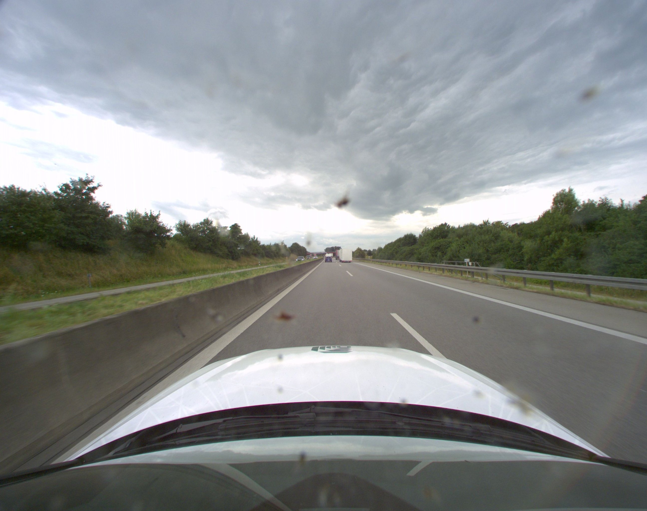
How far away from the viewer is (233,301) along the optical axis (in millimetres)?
6252

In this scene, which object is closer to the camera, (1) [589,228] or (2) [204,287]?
(2) [204,287]

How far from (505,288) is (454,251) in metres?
39.7

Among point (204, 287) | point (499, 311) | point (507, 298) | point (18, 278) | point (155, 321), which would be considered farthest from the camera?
point (18, 278)

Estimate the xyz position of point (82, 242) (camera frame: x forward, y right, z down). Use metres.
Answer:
(21.61, -21.90, -1.00)

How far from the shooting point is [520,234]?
149 ft

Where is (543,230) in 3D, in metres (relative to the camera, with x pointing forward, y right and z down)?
(31.21, 27.75, -2.96)

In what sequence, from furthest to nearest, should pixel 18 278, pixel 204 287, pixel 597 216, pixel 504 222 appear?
pixel 504 222 > pixel 597 216 > pixel 18 278 > pixel 204 287

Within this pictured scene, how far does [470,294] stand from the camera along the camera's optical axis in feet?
29.3

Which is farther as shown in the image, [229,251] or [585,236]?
[229,251]

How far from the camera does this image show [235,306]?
20.4 ft

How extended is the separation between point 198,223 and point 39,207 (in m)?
27.5

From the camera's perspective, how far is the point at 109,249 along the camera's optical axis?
973 inches

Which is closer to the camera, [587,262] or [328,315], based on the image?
[328,315]

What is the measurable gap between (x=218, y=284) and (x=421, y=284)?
31.7 ft

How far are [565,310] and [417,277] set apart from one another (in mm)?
9494

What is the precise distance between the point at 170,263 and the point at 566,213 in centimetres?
4972

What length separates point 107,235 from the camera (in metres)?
23.6

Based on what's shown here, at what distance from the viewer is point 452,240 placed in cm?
5831

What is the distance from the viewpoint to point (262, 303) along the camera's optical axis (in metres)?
7.89

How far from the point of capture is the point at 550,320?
5329 mm

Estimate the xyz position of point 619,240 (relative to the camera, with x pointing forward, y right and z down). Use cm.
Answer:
(2333, 2814, -130)

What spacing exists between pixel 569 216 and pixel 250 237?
211 ft
